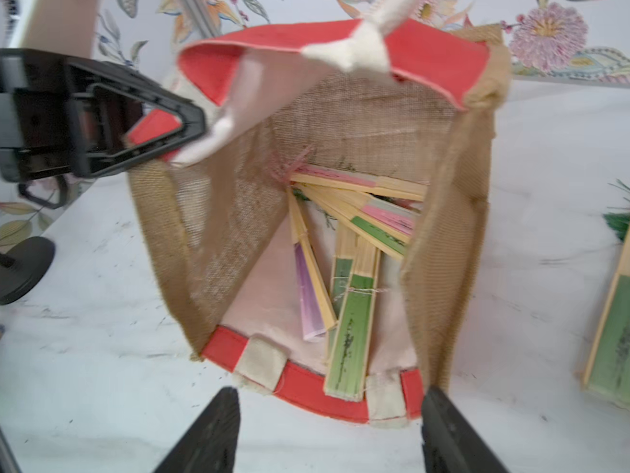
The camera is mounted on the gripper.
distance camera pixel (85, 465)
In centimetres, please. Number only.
35.8
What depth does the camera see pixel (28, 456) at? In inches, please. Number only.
15.2
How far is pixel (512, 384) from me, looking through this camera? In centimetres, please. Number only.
27.4
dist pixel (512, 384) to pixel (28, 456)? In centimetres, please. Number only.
51.6
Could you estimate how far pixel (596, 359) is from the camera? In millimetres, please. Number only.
255
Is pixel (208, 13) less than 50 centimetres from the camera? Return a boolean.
False
